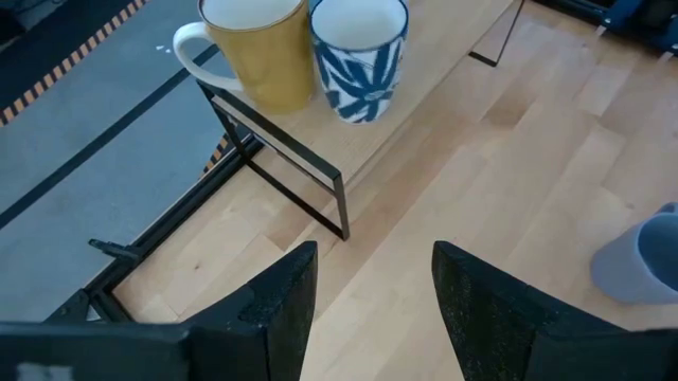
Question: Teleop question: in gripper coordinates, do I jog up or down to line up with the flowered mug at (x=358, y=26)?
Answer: up

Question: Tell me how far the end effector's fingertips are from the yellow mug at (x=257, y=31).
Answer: 9.7 inches

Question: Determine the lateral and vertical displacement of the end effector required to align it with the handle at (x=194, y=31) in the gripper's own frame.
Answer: left: 5.7 inches and up: 3.5 inches

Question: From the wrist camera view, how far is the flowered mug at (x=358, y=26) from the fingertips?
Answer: 10.3 inches

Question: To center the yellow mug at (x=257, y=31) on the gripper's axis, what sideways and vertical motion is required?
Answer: left: 3.2 inches and up: 3.4 inches

